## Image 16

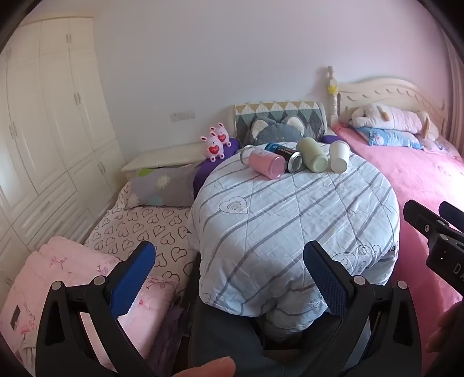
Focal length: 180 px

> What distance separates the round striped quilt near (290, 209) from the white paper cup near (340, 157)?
roughly 22.9 centimetres
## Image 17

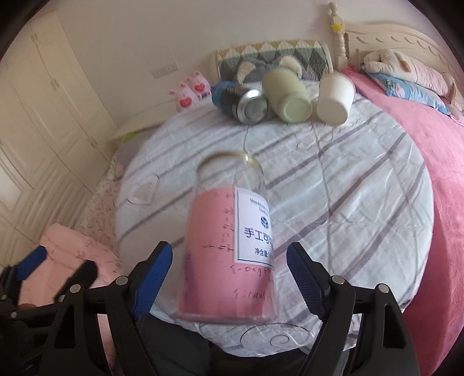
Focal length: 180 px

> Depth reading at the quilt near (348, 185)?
roughly 16.4 centimetres
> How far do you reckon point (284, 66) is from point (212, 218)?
roughly 96.7 centimetres
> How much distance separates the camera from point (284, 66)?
roughly 70.9 centimetres
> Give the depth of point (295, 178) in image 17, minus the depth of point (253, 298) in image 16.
-14.5 centimetres
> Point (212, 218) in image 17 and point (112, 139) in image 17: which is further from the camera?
point (112, 139) in image 17
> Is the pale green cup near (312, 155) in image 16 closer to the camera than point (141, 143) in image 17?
yes
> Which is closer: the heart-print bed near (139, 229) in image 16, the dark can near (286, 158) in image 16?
the dark can
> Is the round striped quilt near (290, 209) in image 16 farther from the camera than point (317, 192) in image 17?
yes
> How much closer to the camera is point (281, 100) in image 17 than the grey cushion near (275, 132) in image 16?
86.2 centimetres
